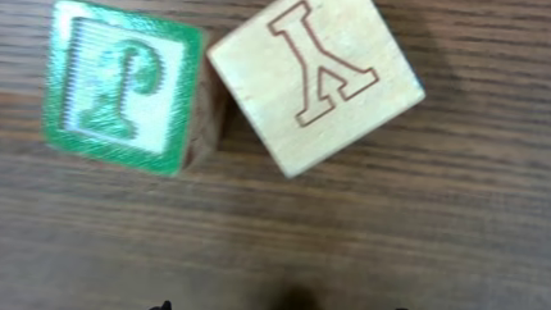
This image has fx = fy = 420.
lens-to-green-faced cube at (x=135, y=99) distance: 0.08 m
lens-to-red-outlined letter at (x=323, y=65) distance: 0.08 m
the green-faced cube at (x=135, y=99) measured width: 0.04 m
